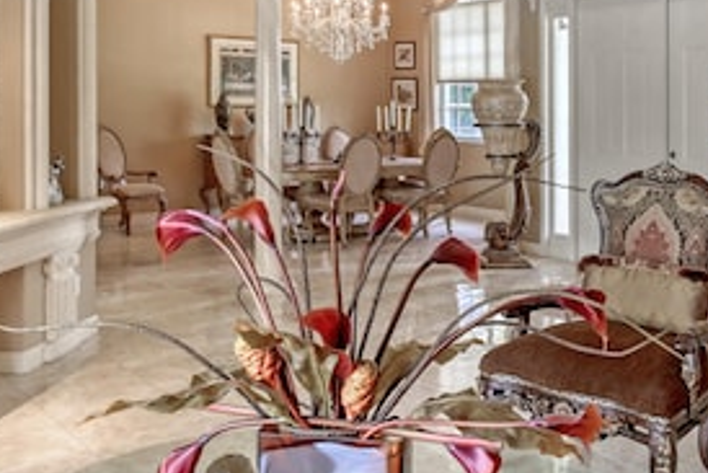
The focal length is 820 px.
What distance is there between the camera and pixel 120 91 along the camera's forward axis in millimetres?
9078

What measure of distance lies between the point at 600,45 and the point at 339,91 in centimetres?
472

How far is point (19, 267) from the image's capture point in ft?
14.4

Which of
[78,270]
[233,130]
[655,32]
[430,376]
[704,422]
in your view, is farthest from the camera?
[233,130]

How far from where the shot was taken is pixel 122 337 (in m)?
5.12

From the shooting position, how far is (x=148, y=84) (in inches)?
363

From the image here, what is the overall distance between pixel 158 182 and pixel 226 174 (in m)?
1.96

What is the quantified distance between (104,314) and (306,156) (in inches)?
134

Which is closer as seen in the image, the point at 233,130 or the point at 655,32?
the point at 655,32

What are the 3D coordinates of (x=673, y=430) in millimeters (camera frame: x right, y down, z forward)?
(981, 594, 2477)

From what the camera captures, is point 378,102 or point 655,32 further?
point 378,102

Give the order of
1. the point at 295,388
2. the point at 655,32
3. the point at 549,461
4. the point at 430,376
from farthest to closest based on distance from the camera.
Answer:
the point at 655,32
the point at 430,376
the point at 549,461
the point at 295,388

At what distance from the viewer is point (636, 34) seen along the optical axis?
5987 mm

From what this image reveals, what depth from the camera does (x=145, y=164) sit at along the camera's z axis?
30.5 feet

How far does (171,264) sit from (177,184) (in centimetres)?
226

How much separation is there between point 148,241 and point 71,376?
4.10 meters

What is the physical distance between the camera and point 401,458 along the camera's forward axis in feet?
5.21

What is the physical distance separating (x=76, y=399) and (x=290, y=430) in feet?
9.23

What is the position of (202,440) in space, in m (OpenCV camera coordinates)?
(-0.24, 0.34, 1.50)

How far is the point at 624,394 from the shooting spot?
101 inches

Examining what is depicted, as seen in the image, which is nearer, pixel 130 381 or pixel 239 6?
pixel 130 381

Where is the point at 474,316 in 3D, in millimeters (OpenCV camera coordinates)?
(229, 146, 1547)

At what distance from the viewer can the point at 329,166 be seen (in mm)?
8250
